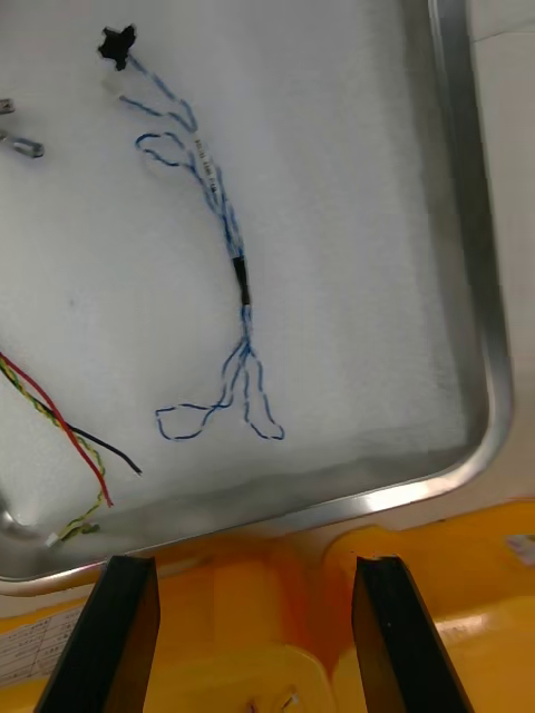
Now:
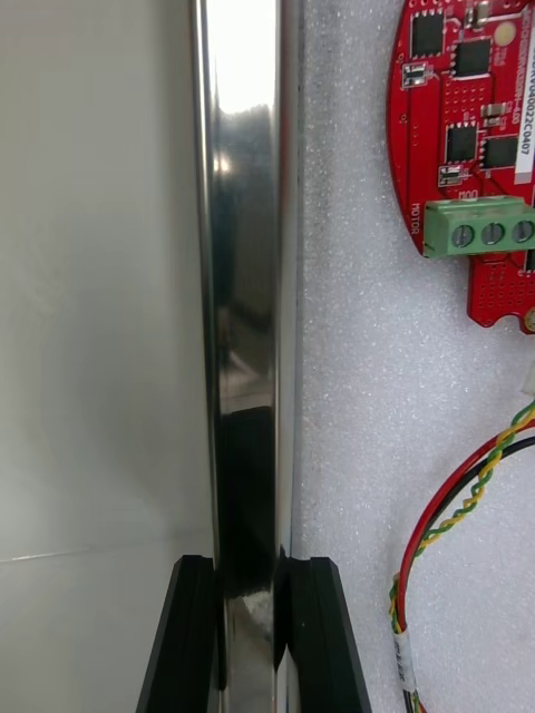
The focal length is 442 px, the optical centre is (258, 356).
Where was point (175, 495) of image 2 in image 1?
out of view
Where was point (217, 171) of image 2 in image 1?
out of view
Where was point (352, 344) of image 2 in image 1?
out of view
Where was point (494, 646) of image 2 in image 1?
[58, 323]
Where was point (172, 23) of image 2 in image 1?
out of view
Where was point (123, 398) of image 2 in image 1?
out of view
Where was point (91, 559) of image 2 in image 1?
out of view
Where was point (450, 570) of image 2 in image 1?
out of view
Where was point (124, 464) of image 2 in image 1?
out of view
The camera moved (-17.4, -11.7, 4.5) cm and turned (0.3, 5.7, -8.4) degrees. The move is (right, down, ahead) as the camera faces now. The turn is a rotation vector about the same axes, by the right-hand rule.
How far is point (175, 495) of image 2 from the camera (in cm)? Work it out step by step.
Match in image 1: out of view, so can't triangulate
Depth by eye ~ 11.4 cm
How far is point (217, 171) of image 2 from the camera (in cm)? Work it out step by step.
Match in image 1: out of view, so can't triangulate
Depth by eye ~ 6.5 cm
